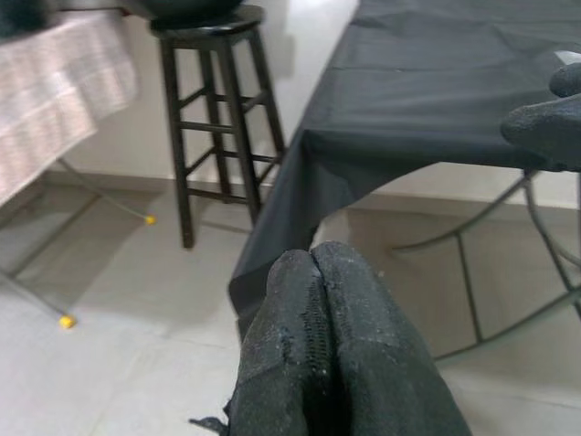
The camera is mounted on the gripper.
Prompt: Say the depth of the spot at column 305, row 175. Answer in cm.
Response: 32.4 cm.

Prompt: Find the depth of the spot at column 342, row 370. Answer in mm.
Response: 60 mm.

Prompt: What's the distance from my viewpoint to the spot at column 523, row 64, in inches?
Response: 16.0 in.

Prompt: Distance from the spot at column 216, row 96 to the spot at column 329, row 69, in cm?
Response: 62.9 cm.

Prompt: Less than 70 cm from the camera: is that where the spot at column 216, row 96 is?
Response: No.

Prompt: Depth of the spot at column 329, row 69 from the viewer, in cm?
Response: 44.4 cm.

